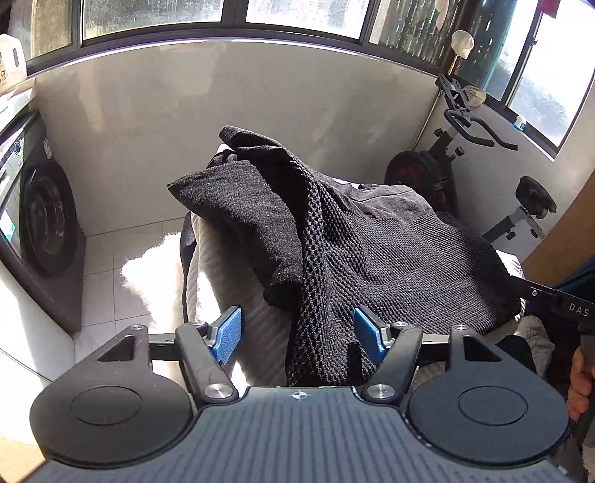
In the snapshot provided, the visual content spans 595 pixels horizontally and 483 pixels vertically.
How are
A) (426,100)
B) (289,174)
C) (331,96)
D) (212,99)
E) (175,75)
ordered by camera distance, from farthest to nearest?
(426,100)
(331,96)
(212,99)
(175,75)
(289,174)

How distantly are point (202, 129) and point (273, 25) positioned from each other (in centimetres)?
62.1

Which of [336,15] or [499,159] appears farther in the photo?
[499,159]

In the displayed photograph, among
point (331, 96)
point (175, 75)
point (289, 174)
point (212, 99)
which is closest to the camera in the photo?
point (289, 174)

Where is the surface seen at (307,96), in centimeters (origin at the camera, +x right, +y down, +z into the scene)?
(4.7, -75.6, 127.3)

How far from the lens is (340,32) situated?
3.782 ft

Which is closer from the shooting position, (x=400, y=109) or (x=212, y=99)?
(x=212, y=99)

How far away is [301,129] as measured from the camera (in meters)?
1.415

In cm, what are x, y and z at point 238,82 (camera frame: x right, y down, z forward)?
(-27.1, -73.7, 108.1)

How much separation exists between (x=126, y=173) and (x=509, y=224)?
6.166 ft

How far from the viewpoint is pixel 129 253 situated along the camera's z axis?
125.1 cm

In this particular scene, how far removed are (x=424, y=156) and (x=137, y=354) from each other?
1.664m

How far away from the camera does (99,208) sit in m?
1.182

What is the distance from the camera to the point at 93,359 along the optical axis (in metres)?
0.062

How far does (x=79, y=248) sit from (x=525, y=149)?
2439 mm

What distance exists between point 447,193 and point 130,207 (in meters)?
1.732

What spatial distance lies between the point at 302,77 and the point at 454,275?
1.286 meters

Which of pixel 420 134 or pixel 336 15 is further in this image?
pixel 420 134

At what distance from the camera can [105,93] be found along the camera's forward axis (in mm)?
819

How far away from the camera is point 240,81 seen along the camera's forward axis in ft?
3.557

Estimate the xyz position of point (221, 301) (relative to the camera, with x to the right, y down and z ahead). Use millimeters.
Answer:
(-40, 30, 141)

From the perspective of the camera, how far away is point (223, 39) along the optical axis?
905 mm

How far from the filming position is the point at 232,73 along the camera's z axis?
1037 millimetres
